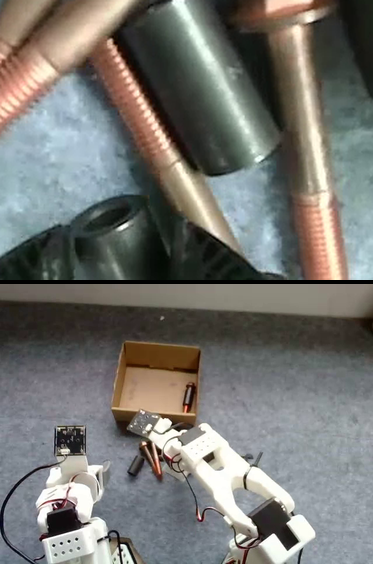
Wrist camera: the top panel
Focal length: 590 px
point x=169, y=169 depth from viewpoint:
4.6 in.
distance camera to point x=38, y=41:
4.0 in.
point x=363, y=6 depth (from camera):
4.3 in.
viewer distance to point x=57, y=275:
4.3 in.
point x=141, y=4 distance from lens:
4.1 in.
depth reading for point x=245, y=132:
4.4 in.
